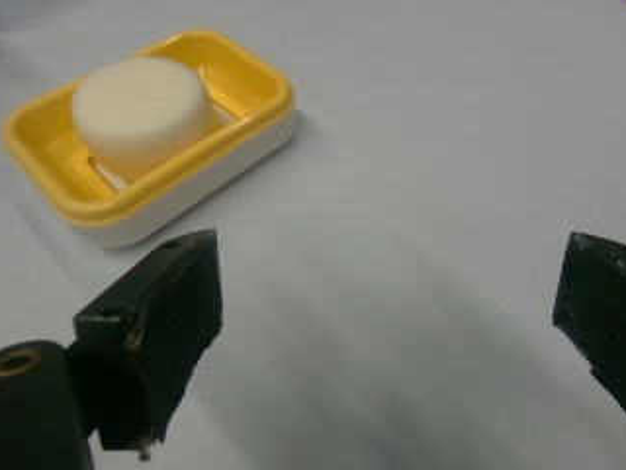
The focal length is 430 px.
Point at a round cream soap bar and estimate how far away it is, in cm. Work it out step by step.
Location: (143, 110)
Opposite edges: (84, 144), (197, 76)
Size in pixels = √((197 − 84)² + (144 − 76)²) = 132 px
Real size ≈ 6.2 cm
Depth = focal length × real size / size in pixels = 430 × 6.2 / 132 = 20.2 cm
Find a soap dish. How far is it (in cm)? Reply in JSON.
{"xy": [114, 210], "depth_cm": 18.2}
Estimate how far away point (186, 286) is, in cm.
7.5
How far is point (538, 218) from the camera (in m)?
0.231
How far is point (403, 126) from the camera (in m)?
0.268
